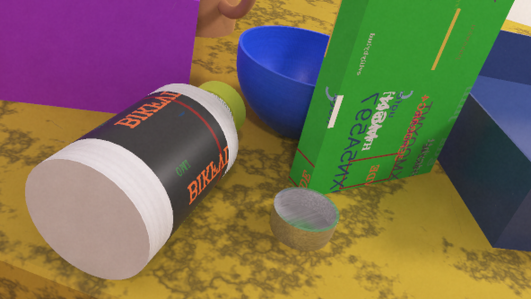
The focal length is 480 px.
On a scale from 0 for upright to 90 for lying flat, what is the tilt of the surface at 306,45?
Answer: roughly 6°
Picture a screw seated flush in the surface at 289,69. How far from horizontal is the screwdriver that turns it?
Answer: roughly 29°
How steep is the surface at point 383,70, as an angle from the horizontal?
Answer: roughly 90°
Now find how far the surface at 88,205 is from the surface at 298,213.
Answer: roughly 10 cm
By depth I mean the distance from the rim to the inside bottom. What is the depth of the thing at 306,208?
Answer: roughly 1 cm
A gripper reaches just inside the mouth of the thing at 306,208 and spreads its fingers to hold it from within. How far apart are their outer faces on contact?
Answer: roughly 3 cm
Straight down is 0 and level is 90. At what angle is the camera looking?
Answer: roughly 58°
